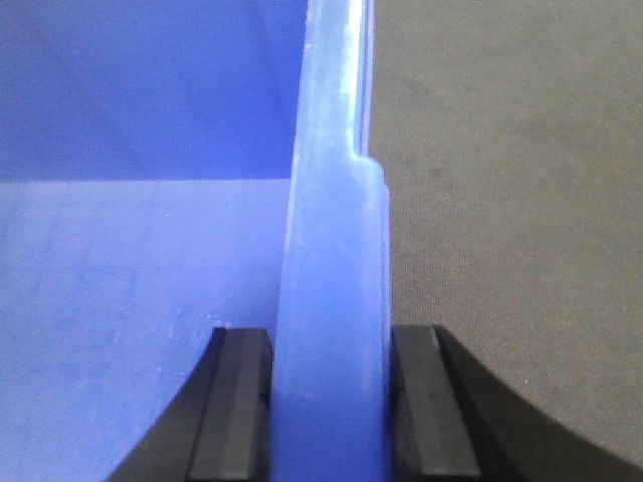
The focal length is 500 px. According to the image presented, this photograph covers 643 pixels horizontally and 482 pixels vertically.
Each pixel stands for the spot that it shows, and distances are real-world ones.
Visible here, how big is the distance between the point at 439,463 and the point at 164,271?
254mm

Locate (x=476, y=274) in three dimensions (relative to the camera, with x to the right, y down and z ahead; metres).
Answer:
(0.151, 0.048, 0.482)

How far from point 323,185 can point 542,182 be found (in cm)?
48.9

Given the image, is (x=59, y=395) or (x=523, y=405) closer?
(x=523, y=405)

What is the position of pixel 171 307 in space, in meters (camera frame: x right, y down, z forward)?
(-0.088, 0.049, 0.292)

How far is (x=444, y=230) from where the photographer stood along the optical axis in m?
0.51

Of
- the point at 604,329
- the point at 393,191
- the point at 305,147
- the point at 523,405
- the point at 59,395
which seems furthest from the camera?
the point at 393,191

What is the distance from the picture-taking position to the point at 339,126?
0.12m

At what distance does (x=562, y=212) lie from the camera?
1.692 ft

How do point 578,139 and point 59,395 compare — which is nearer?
point 59,395

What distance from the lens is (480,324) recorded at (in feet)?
1.49

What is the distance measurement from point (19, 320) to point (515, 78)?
1.947 ft

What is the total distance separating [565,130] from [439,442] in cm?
58.3

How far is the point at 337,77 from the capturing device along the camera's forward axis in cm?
12.5

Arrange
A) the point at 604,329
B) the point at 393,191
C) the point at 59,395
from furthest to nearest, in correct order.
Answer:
the point at 393,191, the point at 604,329, the point at 59,395

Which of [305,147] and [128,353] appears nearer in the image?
[305,147]

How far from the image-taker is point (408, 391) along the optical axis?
8.9 cm

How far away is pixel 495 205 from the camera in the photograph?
20.71 inches

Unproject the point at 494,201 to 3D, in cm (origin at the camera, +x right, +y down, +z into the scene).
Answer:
(18.4, -2.5, 52.9)

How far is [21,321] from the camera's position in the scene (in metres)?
0.30

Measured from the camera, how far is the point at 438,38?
0.69 metres

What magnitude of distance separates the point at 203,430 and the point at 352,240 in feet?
0.16

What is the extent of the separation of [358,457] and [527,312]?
408 millimetres
